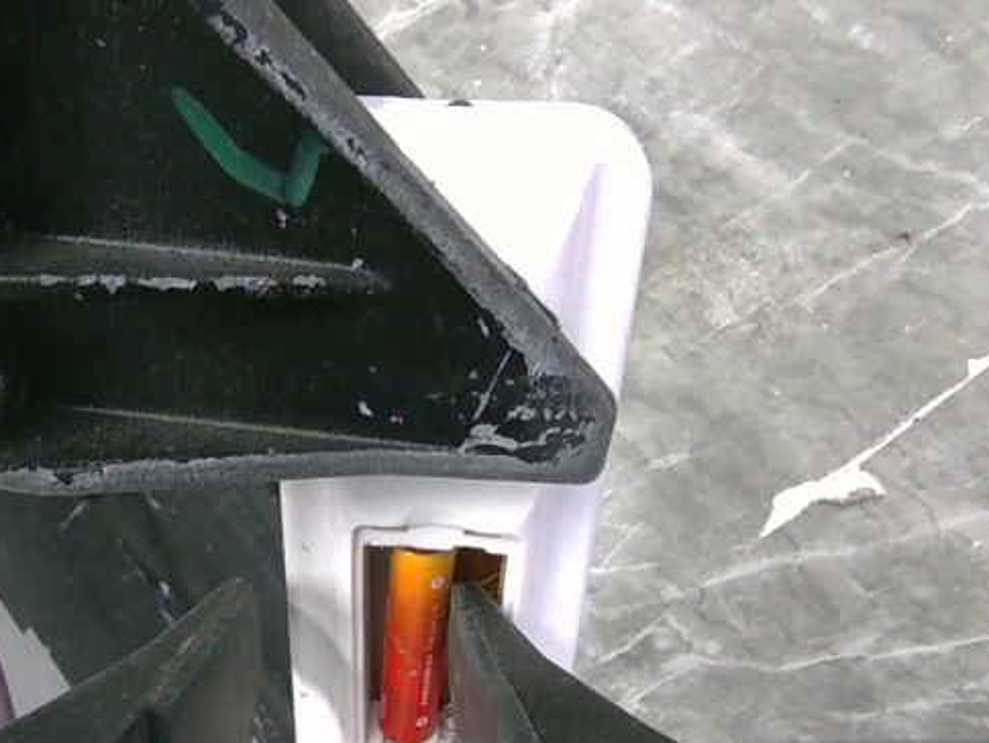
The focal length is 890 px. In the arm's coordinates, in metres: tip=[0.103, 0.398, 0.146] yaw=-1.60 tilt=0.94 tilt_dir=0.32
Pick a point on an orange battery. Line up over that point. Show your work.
Orange battery: at (419, 601)
Going straight down, the gripper lands at: (349, 597)
Offset right in the image: about 0.017 m
Offset up in the image: about 0.001 m
Image right, in the arm's axes = (cos(yaw), sin(yaw)) = (cos(-1.60), sin(-1.60)) = (-0.029, -1.000)
Image up, in the arm's axes = (-sin(yaw), cos(yaw)) = (1.000, -0.029)
Move = offset right * image right + offset up * image up = 0.017 * (-0.029, -1.000) + 0.001 * (1.000, -0.029) = (0.001, -0.017) m
Target = tip + move = (0.103, 0.398) + (0.001, -0.017) = (0.104, 0.381) m
Distance to move = sqrt(0.001^2 + (-0.017)^2) = 0.017 m
Already lined up (within 0.02 m)? 0.017 < 0.02, so yes
